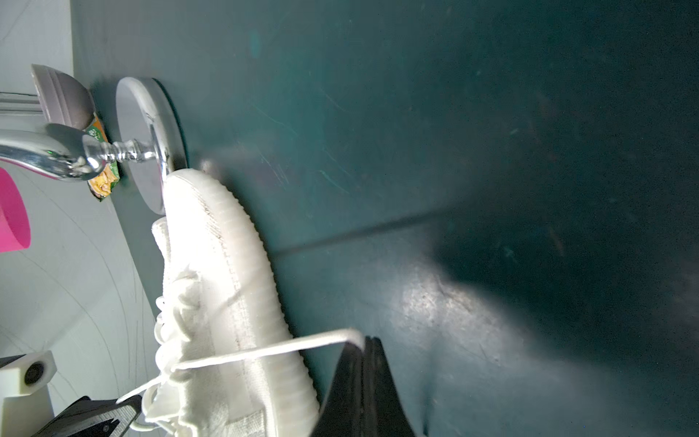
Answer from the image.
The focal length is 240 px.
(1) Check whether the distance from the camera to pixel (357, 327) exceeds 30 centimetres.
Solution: no
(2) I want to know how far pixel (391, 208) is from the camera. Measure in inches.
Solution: 4.9
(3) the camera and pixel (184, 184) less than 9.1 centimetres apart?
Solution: no
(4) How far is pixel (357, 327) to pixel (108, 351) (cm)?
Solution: 79.4
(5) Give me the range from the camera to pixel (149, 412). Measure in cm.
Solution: 16.4
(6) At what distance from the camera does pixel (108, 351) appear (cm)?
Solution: 60.3
